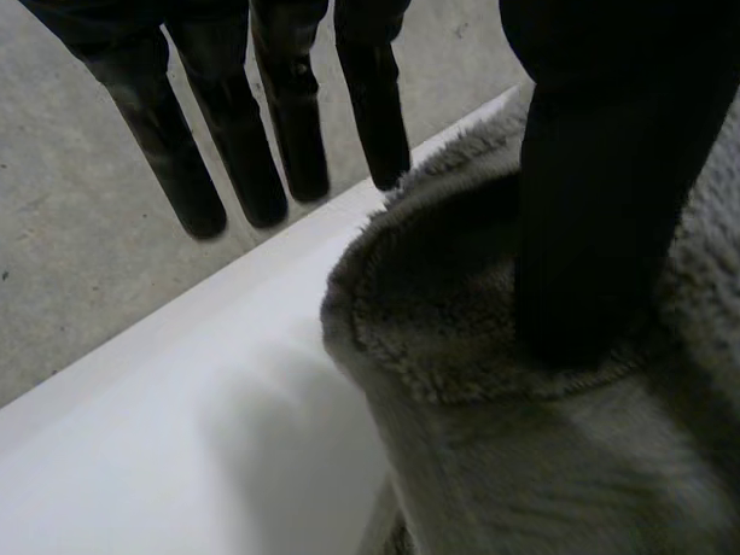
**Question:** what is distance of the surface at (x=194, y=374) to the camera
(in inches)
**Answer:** 13.7 inches

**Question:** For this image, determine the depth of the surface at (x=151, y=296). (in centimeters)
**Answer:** 48.8 centimeters

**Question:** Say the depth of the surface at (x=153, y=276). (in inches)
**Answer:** 19.2 inches

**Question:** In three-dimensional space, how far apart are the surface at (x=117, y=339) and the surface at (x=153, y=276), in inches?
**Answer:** 2.8 inches

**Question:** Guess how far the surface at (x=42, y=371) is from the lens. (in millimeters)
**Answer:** 443 millimeters

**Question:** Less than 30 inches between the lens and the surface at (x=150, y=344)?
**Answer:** yes

